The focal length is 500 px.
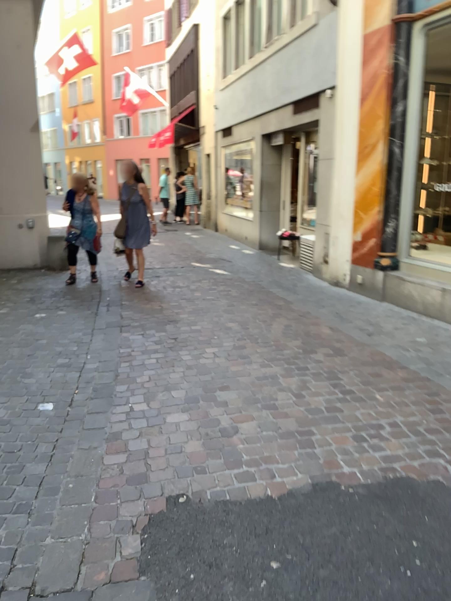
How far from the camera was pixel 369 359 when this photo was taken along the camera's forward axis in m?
4.02

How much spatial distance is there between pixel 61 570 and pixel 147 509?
43 cm

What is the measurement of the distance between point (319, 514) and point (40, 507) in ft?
3.97

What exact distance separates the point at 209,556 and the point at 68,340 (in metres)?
2.96

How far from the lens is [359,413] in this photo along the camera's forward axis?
3.05 meters

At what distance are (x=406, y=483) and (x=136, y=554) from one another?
49.2 inches

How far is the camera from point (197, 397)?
3271 millimetres

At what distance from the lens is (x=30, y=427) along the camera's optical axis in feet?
9.48

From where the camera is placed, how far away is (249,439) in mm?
2730

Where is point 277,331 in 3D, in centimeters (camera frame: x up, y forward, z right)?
(-30, 468, 47)

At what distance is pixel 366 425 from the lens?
9.50 ft

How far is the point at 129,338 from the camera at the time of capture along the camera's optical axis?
4.53 meters

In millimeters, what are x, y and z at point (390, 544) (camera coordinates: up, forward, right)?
(-941, 1928, 625)

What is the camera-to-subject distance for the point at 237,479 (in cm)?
237

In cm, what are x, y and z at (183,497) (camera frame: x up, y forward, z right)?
(-88, 224, -19)

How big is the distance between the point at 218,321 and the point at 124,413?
2047 mm

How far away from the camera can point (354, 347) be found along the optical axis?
4.29 m

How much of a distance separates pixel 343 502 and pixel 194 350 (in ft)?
7.19
